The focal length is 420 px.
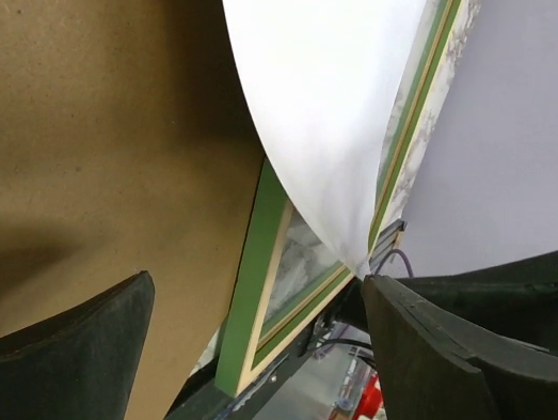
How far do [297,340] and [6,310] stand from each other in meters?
0.375

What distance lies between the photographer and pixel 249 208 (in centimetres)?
25.3

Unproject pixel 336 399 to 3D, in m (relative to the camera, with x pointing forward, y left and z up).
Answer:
(0.999, -0.142, -0.464)

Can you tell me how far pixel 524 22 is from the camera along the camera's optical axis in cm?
67.3

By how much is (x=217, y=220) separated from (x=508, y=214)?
67.4cm

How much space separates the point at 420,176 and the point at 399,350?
0.723 metres

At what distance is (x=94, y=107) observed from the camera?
13.8cm

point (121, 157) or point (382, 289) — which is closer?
point (382, 289)

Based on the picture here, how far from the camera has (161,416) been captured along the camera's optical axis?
0.826ft

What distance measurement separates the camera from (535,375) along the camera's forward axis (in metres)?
0.059

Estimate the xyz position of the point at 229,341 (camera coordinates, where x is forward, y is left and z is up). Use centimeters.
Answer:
(28.7, 3.4, -9.2)

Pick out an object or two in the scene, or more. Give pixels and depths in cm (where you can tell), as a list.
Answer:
- board (74,131): 13.4 cm
- curled sheet (330,100)

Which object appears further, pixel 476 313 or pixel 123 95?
pixel 476 313

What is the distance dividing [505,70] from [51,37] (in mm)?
746

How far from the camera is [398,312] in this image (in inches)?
4.41

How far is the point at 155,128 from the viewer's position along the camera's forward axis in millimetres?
164

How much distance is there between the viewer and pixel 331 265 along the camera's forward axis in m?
0.483

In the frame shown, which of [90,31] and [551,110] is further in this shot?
[551,110]
